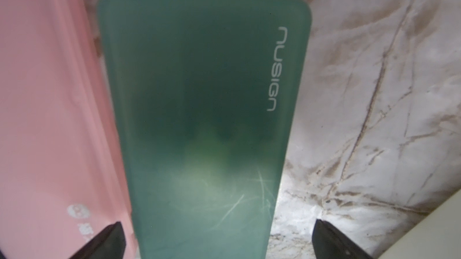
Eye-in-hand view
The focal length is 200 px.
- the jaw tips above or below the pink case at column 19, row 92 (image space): below
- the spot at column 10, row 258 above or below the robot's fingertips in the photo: below
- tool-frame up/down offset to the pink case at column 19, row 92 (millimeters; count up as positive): 64
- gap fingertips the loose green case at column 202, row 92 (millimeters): 66
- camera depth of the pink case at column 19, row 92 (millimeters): 75
